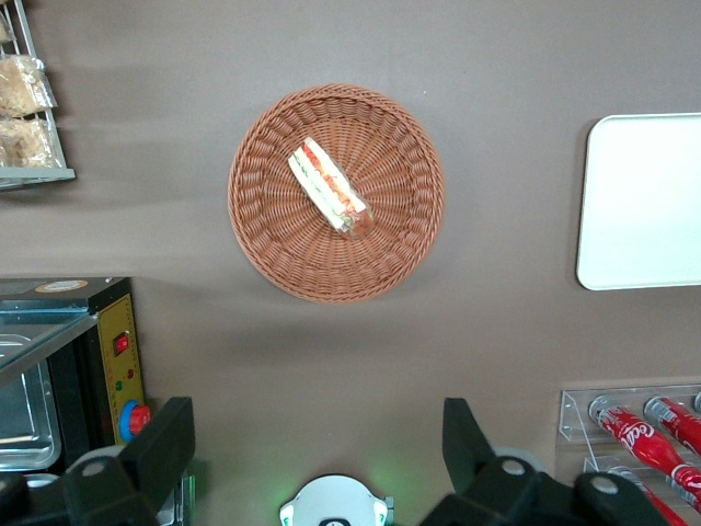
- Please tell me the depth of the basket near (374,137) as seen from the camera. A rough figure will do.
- 60 cm
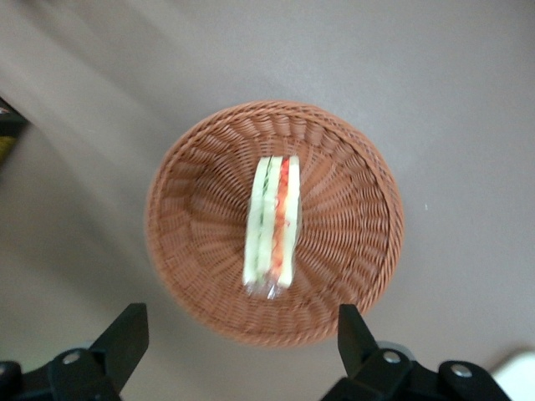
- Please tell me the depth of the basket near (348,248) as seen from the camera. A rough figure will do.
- 41 cm
